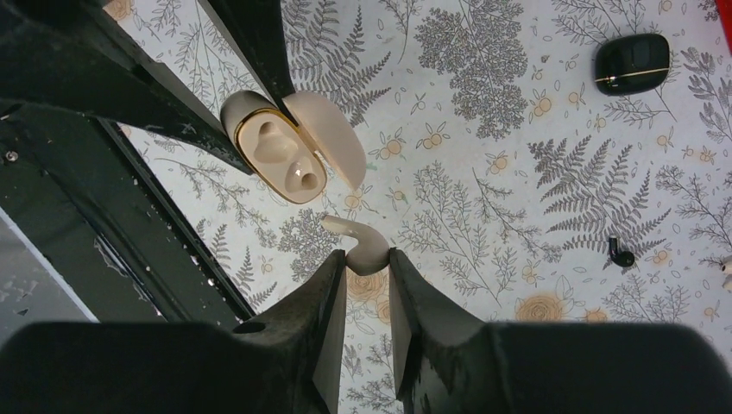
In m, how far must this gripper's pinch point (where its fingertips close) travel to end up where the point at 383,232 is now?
0.193

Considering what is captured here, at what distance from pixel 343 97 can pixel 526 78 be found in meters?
0.154

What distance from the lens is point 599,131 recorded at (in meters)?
0.319

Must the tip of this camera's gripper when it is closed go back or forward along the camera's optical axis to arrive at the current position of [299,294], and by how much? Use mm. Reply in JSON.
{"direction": "back", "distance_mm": 53}

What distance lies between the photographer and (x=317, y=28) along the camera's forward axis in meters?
0.304

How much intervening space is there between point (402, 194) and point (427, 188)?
0.023 m

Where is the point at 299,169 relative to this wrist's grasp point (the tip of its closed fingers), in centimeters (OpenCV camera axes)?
(-2.9, -3.6, 0.9)

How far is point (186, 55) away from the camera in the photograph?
31.1 centimetres

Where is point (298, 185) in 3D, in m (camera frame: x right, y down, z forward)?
(-0.031, -0.011, 0.163)

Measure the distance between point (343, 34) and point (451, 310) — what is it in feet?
0.919

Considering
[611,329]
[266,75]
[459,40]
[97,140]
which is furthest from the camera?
[97,140]

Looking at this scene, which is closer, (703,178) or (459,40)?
(459,40)

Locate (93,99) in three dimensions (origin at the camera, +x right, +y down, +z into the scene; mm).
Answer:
(-68, -28, 91)

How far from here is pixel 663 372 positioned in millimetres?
30

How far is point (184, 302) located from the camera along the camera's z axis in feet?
1.181

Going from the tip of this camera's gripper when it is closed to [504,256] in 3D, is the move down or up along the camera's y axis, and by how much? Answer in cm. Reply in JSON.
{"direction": "down", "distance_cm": 2.4}

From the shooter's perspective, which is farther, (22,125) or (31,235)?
(31,235)

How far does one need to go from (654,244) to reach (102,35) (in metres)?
0.420

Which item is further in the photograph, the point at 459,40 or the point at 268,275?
the point at 268,275

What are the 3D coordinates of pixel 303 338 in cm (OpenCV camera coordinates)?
(-1.1, 2.2, 6.4)

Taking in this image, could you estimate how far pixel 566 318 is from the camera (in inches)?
14.12

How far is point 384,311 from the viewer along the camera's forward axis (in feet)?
1.181

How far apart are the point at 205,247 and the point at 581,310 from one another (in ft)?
1.192

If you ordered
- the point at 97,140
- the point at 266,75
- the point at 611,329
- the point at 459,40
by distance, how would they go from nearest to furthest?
the point at 611,329, the point at 266,75, the point at 459,40, the point at 97,140

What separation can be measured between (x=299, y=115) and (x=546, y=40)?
264 mm

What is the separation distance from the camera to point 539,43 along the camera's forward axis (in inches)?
11.96

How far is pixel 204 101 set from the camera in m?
0.319
